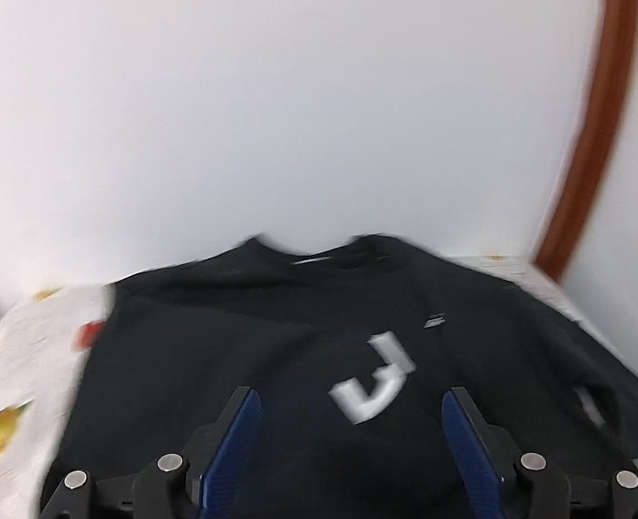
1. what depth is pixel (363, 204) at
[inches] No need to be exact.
approximately 18 inches
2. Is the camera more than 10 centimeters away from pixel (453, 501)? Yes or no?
yes
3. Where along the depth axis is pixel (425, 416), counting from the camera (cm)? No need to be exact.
approximately 27 centimeters
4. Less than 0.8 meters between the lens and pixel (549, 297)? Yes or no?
yes
